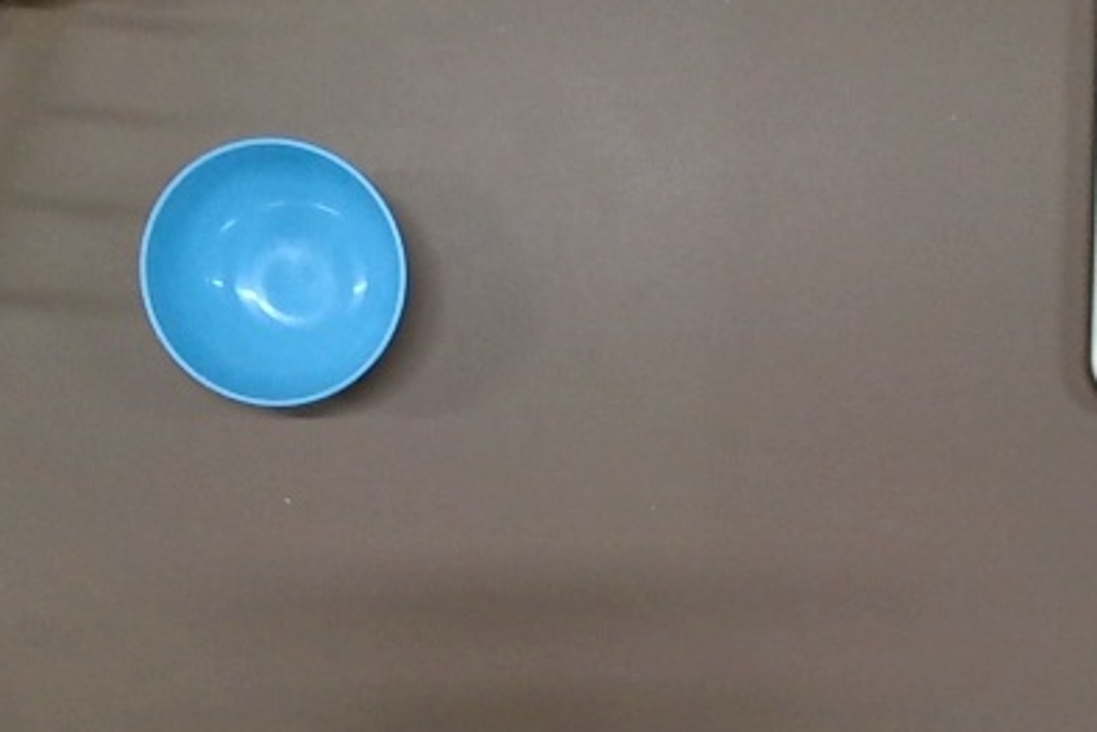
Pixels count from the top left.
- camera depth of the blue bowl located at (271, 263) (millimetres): 578
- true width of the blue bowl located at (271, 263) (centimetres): 13.3
